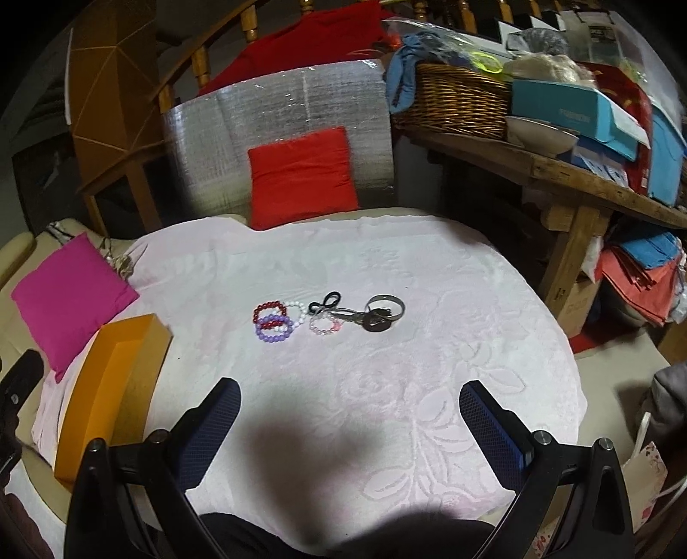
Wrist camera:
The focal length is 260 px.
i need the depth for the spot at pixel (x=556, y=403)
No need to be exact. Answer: 26 cm
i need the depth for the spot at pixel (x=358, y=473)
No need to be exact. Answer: 25 cm
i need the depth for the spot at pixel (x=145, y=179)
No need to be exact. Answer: 79 cm
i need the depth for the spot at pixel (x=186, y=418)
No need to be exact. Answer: 7 cm
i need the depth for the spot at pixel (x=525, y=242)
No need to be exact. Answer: 70 cm
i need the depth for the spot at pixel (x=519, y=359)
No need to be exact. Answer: 32 cm
